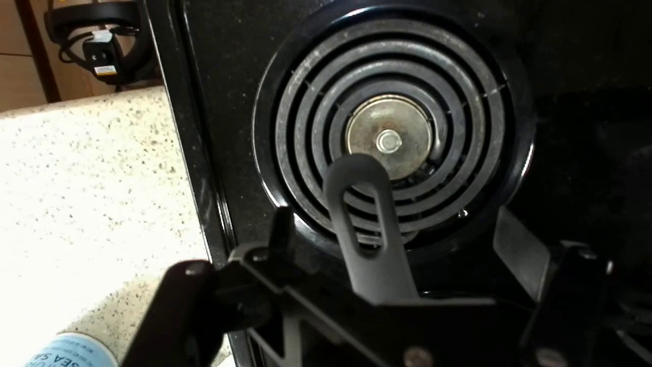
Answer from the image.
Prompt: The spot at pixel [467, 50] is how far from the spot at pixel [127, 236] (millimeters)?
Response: 321 mm.

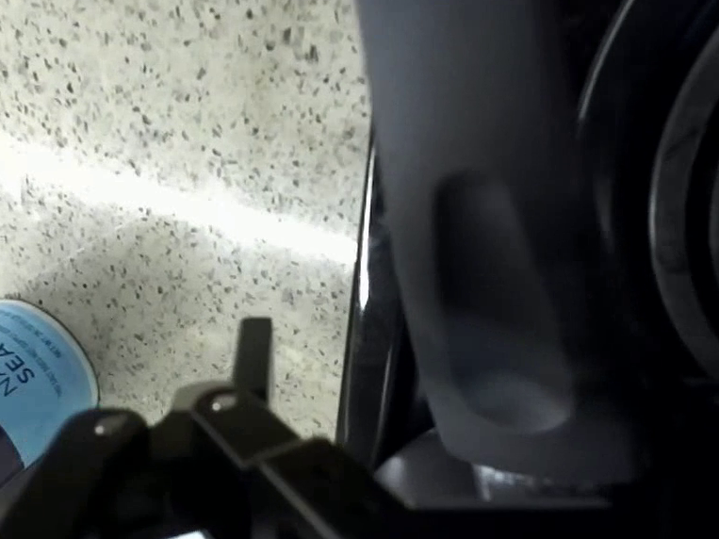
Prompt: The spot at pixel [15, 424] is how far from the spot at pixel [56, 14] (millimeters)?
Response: 182 mm.

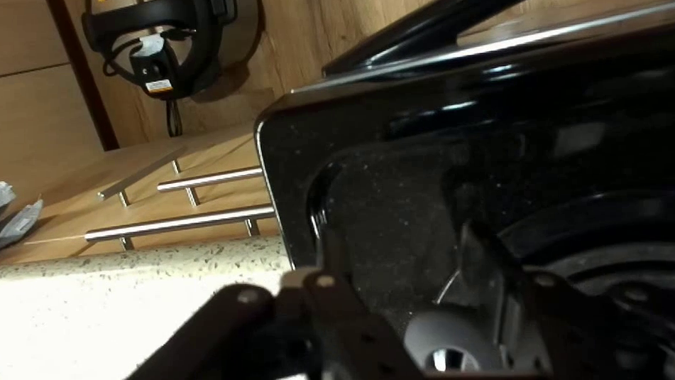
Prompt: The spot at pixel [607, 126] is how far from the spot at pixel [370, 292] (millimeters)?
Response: 119 mm.

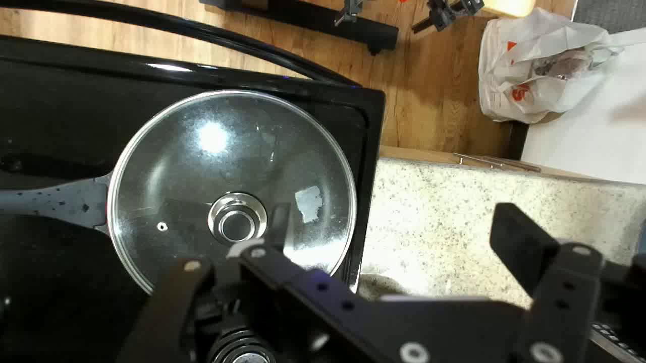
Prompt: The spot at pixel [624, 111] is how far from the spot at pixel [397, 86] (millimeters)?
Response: 661 mm.

